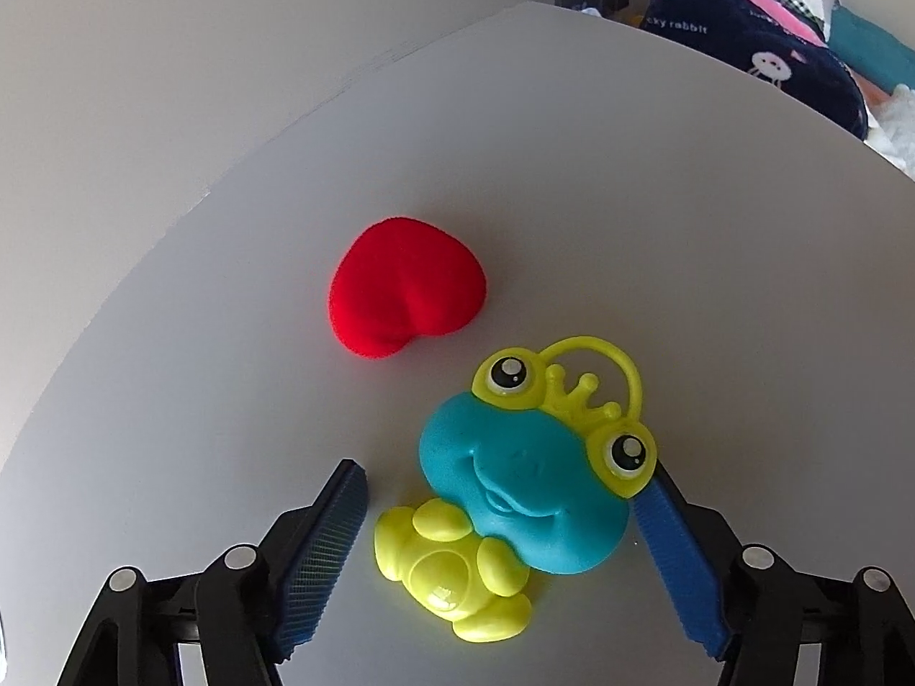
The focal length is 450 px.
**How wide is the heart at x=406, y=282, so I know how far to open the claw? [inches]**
about 2 in

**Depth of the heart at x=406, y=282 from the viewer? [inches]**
about 5 in

